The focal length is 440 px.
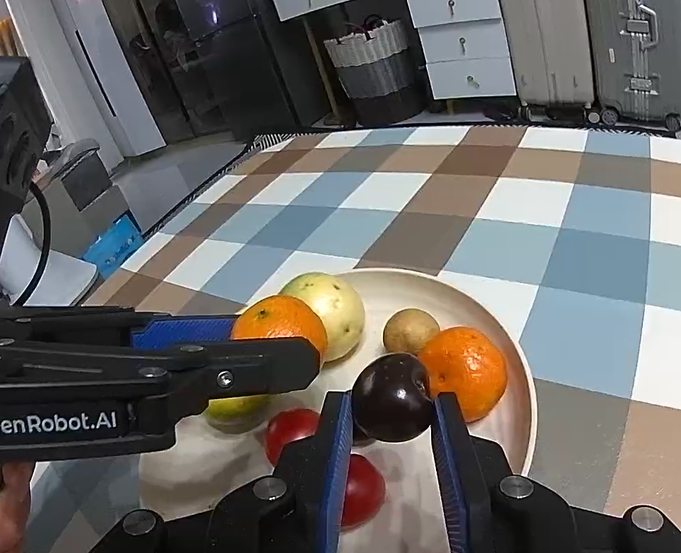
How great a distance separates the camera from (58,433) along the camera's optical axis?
7.9 cm

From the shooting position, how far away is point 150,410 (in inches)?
3.70

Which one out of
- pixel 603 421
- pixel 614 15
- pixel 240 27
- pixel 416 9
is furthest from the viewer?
pixel 240 27

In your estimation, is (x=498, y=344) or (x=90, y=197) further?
(x=90, y=197)

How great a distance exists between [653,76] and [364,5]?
1.373 metres

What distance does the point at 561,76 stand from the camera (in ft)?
4.214

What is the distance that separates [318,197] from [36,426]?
365 millimetres

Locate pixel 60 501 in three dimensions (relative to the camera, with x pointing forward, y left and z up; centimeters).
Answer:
(22.4, 19.9, -14.8)

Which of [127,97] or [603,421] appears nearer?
[603,421]

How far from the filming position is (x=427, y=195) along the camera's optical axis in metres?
0.360

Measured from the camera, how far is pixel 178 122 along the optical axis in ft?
8.826

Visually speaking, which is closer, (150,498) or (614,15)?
(150,498)

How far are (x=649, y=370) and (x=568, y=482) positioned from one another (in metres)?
0.073

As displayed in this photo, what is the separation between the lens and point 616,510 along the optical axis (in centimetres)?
12.8

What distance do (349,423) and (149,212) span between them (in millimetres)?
2265

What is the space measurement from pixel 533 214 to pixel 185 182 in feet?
7.384

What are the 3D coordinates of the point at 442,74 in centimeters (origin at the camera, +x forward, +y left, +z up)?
(154.8, -38.2, 80.0)

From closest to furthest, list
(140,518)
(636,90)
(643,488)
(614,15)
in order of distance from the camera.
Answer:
1. (140,518)
2. (643,488)
3. (614,15)
4. (636,90)

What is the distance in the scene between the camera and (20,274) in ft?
2.911

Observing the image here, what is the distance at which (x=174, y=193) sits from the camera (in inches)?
86.15

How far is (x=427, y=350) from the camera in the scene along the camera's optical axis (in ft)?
0.603

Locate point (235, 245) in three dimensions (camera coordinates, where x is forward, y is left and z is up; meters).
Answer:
(0.402, 0.099, 0.030)

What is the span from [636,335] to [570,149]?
0.759 feet
